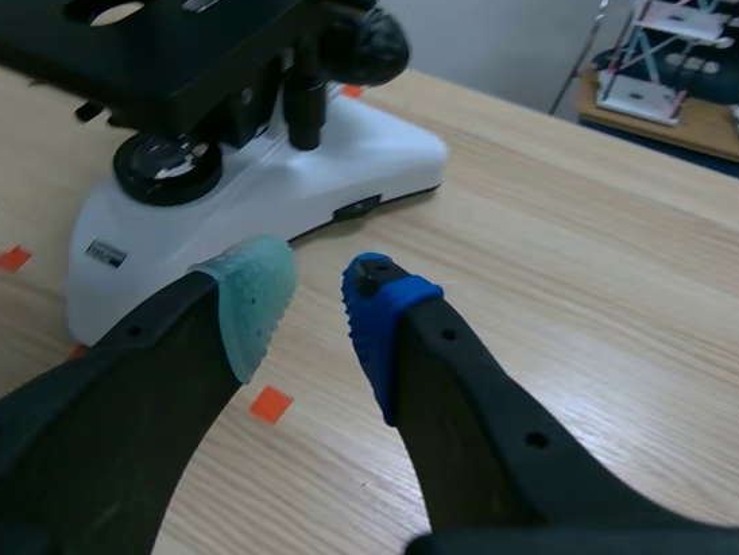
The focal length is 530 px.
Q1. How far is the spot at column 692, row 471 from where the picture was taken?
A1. 317 mm

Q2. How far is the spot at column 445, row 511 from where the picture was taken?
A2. 85 mm

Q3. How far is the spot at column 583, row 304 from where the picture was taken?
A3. 385 mm

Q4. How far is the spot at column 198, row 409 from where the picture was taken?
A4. 104 mm

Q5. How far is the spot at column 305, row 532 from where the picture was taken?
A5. 275 mm

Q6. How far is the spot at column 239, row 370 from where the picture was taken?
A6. 120 mm

